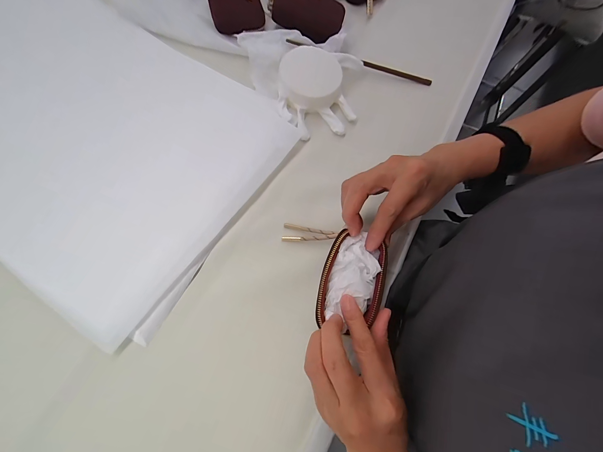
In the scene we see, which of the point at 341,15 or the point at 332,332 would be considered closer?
the point at 332,332

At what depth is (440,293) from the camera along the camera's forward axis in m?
0.202

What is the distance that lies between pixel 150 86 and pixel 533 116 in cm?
51.3

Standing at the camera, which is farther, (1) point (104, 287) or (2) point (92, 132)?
(2) point (92, 132)

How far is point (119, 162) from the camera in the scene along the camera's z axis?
0.371m

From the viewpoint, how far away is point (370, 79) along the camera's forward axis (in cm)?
42.6

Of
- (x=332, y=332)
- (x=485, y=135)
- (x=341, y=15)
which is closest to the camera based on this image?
(x=332, y=332)

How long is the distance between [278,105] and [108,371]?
0.400 meters

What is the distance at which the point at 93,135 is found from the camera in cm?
37.2

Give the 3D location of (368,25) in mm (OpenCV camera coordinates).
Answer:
(123, -368, 471)

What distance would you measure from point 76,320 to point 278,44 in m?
0.462

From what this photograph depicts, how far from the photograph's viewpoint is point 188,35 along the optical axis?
0.416m

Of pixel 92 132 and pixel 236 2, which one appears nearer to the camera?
pixel 92 132

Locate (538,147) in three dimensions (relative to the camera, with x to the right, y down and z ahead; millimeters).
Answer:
(262, -87, 284)

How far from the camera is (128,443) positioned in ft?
0.900

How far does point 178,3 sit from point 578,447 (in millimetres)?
657

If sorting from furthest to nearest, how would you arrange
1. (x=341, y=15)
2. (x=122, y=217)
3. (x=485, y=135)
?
(x=341, y=15) → (x=122, y=217) → (x=485, y=135)

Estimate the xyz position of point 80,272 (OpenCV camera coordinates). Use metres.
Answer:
(-0.262, 0.055, 0.307)

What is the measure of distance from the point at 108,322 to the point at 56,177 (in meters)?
0.216

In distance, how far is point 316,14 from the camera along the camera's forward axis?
0.438 meters

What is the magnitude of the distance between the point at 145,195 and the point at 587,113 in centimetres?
50.1

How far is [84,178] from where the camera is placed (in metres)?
0.356

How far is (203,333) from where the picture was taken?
32.1 cm
